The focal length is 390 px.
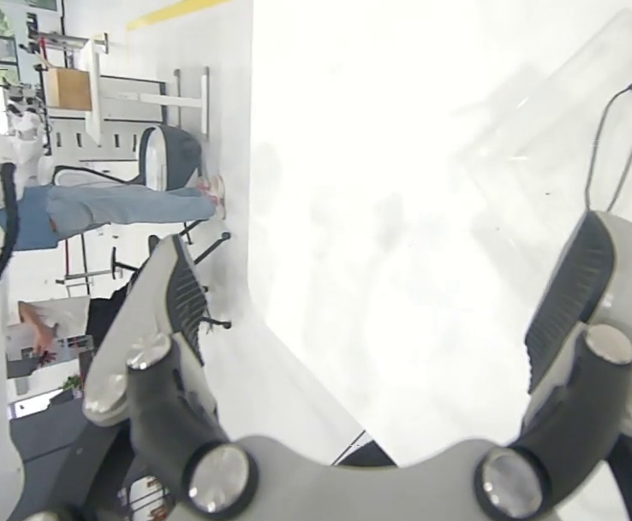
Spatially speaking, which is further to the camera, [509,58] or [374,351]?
[374,351]

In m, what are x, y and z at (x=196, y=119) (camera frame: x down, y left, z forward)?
(-1.029, 0.831, 2.751)

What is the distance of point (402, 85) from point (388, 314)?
176mm

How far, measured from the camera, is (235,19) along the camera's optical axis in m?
2.008

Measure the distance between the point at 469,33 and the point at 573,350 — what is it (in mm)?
211

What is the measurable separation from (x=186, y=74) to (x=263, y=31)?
277.9cm

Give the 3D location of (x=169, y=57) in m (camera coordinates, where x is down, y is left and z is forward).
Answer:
(-1.663, 1.159, 3.081)

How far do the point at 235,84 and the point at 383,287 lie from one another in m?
2.170

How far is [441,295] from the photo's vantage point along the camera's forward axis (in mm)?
256

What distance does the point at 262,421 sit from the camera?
2.539 meters

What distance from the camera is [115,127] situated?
10.333 feet

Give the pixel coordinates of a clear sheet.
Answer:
(543, 113)

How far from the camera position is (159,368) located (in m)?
0.092

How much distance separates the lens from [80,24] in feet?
18.735

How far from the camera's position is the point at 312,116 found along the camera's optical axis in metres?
0.362

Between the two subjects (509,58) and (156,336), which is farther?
(509,58)

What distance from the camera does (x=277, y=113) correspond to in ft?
1.373

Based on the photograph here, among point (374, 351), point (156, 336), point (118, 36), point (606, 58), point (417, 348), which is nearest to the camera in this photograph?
point (156, 336)
